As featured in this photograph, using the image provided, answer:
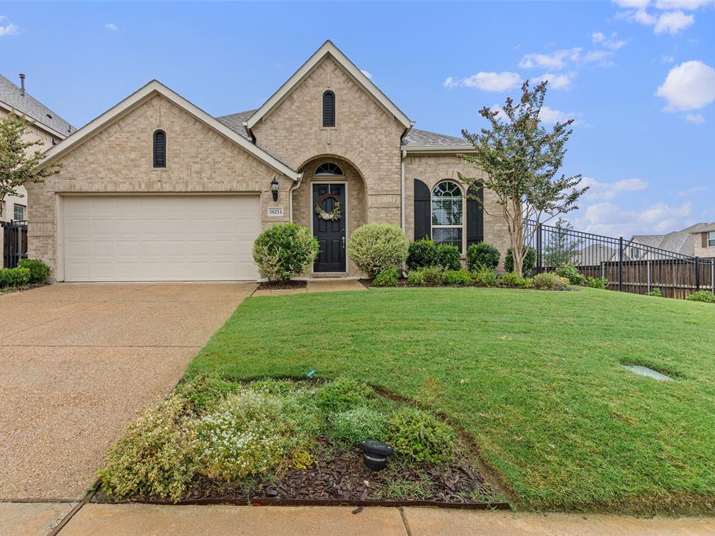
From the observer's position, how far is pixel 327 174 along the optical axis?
1245 centimetres

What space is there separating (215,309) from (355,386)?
4457mm

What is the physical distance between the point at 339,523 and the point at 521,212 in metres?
10.1

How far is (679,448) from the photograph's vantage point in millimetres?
2835

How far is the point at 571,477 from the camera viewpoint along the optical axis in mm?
2569

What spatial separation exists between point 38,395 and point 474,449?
3974 mm

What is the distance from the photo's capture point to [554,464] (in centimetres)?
266

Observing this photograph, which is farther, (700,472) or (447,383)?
(447,383)

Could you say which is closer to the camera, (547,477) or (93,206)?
(547,477)

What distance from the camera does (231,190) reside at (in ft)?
34.9

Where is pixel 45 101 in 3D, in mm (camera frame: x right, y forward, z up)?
(-15332, 18186, 8172)

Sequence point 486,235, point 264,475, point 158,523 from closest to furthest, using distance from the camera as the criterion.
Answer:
point 158,523, point 264,475, point 486,235

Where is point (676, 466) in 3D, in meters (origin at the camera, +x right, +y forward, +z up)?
(2.17, 2.69, -1.35)

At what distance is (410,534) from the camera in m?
2.12

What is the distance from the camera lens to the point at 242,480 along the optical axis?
2486 millimetres

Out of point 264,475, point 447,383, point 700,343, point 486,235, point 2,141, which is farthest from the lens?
point 486,235

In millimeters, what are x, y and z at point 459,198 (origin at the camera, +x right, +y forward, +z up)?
(3390, 12876, 2329)

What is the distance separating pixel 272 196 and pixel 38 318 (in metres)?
6.07

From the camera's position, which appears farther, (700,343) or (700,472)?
(700,343)

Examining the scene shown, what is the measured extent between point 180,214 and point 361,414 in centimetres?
960

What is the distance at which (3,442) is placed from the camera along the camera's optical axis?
2.83 m

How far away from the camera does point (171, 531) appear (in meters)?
2.08

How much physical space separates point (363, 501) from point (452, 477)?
66 centimetres
